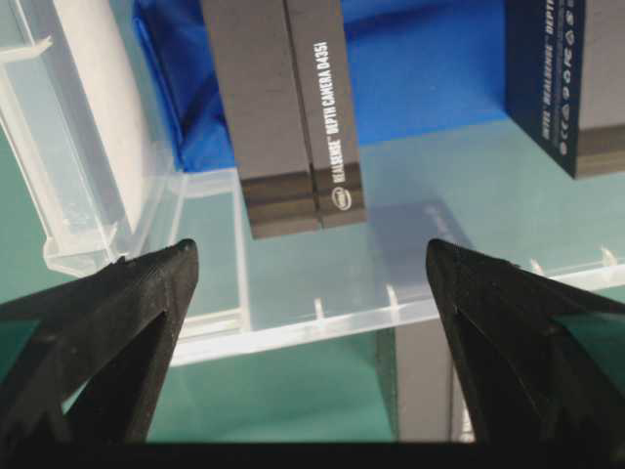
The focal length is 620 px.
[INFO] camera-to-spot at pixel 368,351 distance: 46.4 centimetres
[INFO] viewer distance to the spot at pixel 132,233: 25.4 centimetres
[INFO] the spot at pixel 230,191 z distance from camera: 34.8 centimetres
